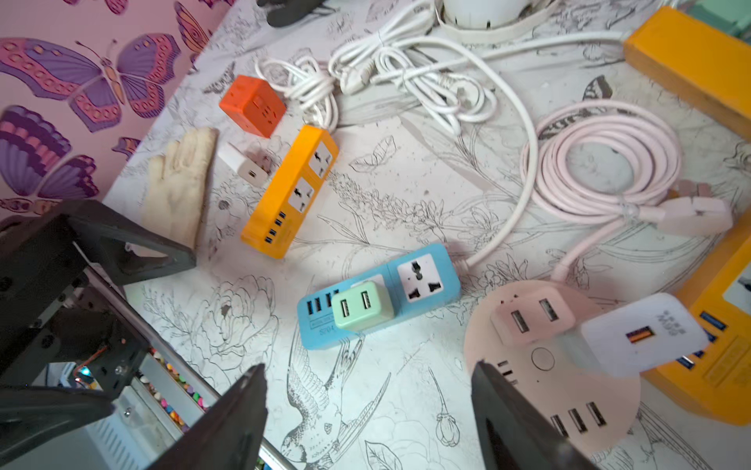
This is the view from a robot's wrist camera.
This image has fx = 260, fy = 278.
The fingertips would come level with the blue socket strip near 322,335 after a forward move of 0.122 m.
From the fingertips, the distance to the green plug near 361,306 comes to 0.110 m.
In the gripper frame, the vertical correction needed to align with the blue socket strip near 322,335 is 0.109 m down.
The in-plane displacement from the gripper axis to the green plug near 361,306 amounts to 0.007 m to the left and 0.052 m down.
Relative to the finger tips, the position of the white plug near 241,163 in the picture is higher.
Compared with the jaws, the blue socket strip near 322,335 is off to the left.
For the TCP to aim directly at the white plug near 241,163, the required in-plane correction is 0.178 m to the left and 0.002 m up.
